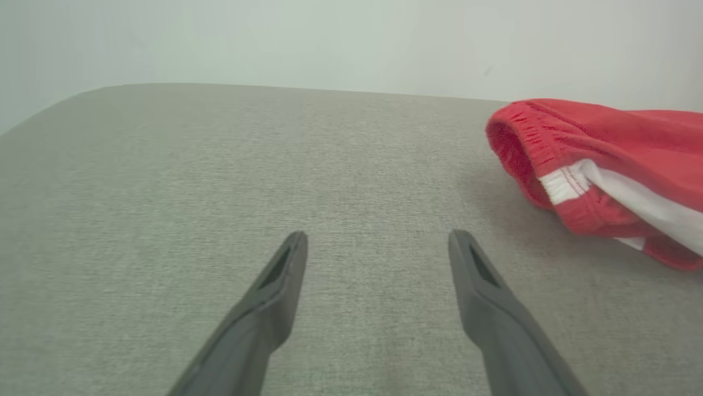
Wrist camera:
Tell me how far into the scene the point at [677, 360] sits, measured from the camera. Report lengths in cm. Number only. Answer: 16.6
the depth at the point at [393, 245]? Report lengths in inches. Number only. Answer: 8.8
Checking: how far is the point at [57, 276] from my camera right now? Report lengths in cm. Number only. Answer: 20.0
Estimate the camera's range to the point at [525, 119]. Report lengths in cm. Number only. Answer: 20.9
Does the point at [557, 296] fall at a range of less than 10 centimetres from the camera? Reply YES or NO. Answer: NO
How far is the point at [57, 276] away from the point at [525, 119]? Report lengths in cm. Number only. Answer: 29.0
